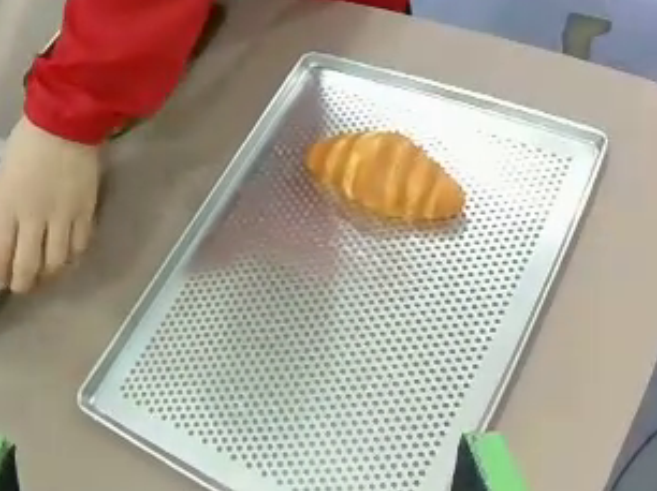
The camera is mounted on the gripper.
Can I get the width of the croissant @ (385, 174) in cm? Tell me briefly.
=> The real width of the croissant @ (385, 174) is roughly 6.7 cm.
The perforated metal tray @ (308, 356) from the croissant @ (385, 174), distance in cm? Tell me briefly.
=> The Euclidean distance from the perforated metal tray @ (308, 356) to the croissant @ (385, 174) measures 15.8 cm.
